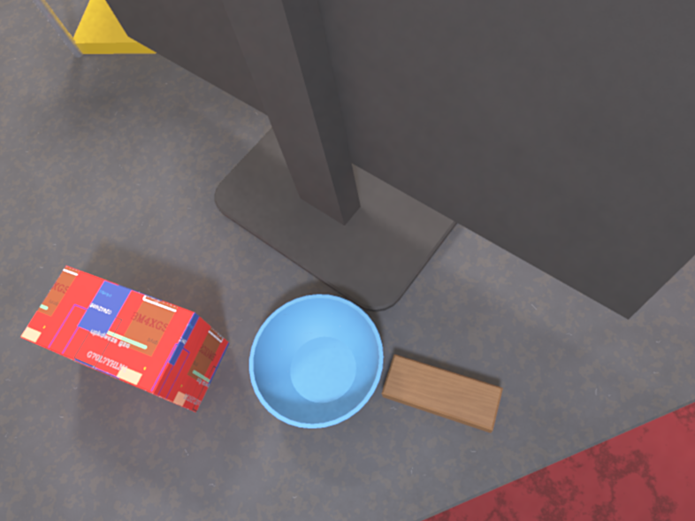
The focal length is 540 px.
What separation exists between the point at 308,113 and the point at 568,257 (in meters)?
0.198

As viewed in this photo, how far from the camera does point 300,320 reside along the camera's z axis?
46.3cm

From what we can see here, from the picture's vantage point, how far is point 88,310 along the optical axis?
0.422 metres

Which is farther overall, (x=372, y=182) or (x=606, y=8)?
(x=372, y=182)

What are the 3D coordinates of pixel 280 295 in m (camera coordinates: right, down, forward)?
(-0.061, 0.032, 0.496)

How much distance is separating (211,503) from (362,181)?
1.014ft

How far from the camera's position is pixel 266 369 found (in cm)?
44.6

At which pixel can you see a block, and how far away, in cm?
(443, 393), 42.4 cm

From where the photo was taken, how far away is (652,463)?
1.186 metres

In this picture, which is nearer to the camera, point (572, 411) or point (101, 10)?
point (572, 411)

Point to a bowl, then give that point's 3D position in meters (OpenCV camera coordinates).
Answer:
[316, 361], at (-0.027, 0.085, 0.462)

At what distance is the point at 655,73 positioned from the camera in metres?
0.212

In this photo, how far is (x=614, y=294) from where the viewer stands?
14.02 inches

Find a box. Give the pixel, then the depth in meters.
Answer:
(129, 337), 0.408 meters

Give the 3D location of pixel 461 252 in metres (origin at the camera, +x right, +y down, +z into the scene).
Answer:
(0.103, -0.007, 0.491)

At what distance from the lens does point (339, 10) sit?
0.305 m

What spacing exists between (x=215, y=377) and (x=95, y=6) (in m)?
0.506

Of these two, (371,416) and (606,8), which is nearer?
(606,8)

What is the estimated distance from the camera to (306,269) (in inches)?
19.50

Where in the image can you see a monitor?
(455,129)

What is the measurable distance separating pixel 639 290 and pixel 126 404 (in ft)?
1.343
